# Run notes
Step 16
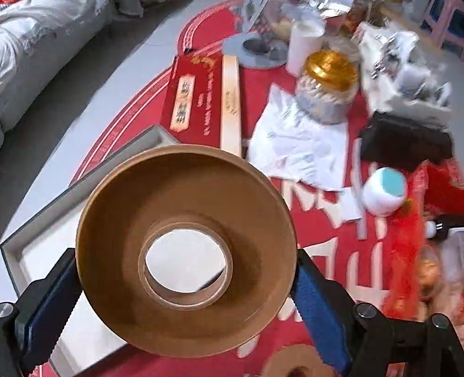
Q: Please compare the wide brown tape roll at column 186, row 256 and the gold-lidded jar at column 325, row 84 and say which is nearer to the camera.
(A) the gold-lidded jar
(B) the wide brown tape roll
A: B
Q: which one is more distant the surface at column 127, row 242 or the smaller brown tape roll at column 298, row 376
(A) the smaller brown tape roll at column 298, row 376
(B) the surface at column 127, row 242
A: A
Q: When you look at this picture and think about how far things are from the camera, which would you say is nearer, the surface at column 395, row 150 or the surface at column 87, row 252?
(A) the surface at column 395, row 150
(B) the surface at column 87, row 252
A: B
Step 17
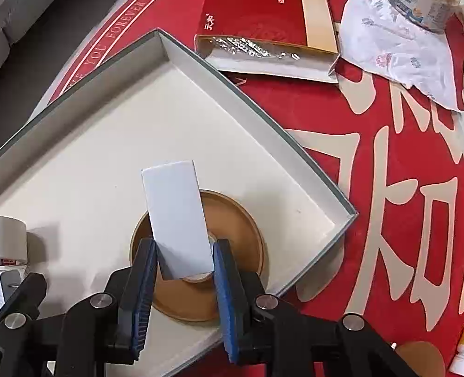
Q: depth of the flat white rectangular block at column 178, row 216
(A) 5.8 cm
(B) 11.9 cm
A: B
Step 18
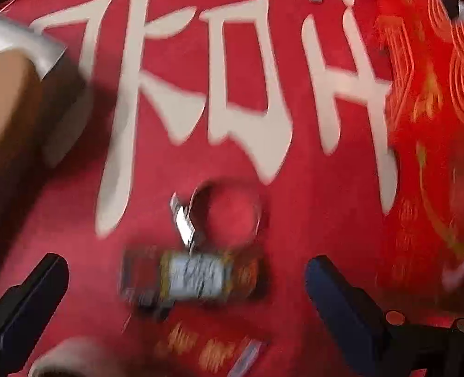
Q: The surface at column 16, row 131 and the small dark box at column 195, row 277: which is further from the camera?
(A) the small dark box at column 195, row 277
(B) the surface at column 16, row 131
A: A
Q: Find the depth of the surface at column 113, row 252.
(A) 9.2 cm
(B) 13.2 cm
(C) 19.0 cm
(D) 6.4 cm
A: B
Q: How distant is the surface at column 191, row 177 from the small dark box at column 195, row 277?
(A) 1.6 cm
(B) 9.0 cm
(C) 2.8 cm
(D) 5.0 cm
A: D
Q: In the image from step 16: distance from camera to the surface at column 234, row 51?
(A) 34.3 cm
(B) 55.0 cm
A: B
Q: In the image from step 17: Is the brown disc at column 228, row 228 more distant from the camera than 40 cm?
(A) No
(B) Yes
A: A
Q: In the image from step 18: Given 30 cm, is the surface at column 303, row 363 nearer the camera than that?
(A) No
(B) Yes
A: B
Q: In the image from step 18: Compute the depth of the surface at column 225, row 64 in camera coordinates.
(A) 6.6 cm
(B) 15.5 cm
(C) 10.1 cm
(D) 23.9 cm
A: B
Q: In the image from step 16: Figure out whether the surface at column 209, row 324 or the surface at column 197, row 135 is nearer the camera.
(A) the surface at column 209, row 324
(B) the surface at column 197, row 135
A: A
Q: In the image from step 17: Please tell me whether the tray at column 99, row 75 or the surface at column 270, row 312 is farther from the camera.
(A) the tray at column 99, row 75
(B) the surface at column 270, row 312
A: A
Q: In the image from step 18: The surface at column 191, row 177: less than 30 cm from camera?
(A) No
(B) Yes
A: B
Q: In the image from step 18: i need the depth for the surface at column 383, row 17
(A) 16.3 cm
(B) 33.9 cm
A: A
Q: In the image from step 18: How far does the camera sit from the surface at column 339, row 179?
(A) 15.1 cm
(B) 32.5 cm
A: A
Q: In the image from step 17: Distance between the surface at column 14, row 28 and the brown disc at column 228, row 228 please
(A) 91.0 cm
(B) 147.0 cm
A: A
